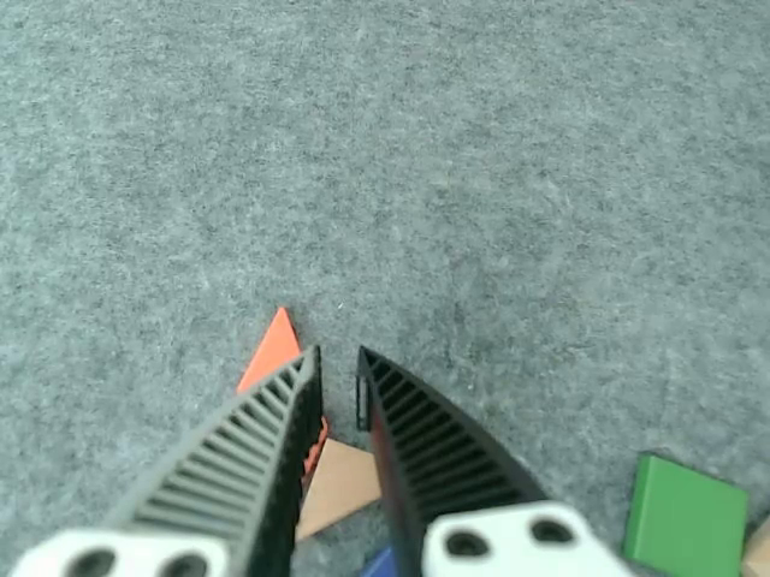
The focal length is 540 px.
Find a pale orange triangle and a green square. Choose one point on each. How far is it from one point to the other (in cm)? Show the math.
Pale orange triangle: at (345, 483), depth ~ 17.5 cm
Green square: at (688, 516), depth ~ 18.3 cm
Offset across the image ~ 11.5 cm
Depth offset = 18.3 - 17.5 = 0.8 cm
Distance = sqrt(offset across the image**2 + depth offset**2) = sqrt(11.5**2 + 0.8**2) = 11.5 cm
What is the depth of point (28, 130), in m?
0.226
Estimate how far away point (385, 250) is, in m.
0.220
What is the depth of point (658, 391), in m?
0.207
